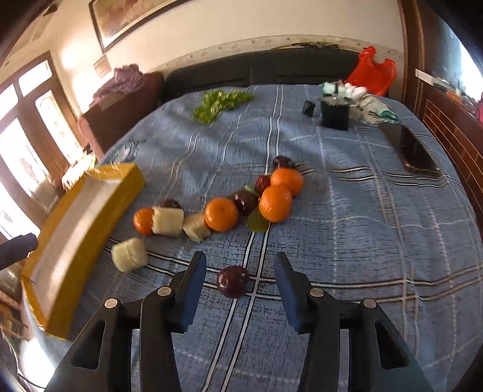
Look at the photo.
- In the real world, how wide is the dark maroon round fruit located at (232, 278) (inches)? Leave out the unit.
= 1.0
